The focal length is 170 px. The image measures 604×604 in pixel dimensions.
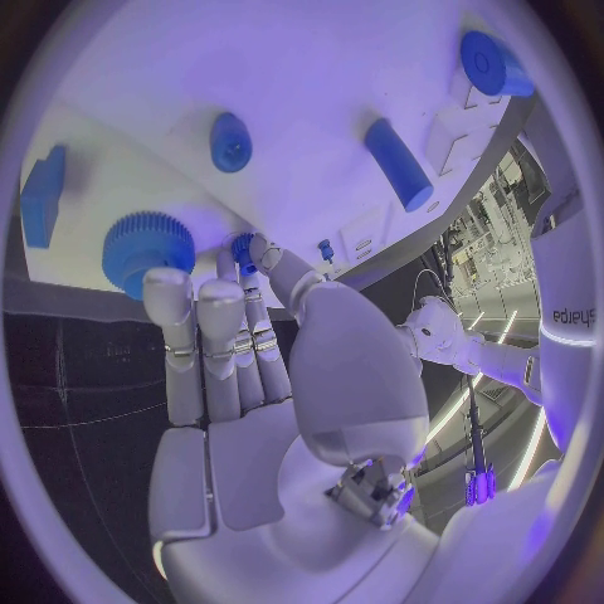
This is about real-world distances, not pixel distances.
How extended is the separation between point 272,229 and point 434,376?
146.3cm

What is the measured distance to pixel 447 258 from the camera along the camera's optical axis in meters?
0.571

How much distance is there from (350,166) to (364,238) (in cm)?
12.3

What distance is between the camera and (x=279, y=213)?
0.333ft

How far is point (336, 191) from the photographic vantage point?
106mm

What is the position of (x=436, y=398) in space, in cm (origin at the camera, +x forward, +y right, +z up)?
(100.2, 112.2, -62.2)

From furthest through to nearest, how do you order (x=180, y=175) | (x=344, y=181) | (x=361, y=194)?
1. (x=361, y=194)
2. (x=344, y=181)
3. (x=180, y=175)

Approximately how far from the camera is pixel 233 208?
0.080m

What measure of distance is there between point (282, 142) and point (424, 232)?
0.395m

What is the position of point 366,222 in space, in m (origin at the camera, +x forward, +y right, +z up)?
(0.165, 0.075, 0.068)

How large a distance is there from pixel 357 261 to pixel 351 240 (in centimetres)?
9.1

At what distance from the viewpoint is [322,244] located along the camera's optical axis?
0.181 metres

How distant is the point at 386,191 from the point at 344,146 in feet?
0.303

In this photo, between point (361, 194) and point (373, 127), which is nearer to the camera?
point (373, 127)

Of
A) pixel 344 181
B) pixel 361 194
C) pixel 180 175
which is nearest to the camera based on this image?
pixel 180 175

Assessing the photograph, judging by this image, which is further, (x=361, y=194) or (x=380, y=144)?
(x=361, y=194)

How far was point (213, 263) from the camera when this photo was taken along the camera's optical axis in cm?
13.3

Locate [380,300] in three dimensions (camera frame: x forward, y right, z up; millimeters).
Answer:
(735, 394, 6)

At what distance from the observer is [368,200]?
0.460 ft

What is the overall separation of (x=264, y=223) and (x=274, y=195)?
0.065 feet

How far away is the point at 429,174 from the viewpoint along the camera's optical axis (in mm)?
121

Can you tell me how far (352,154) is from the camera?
3.06 inches
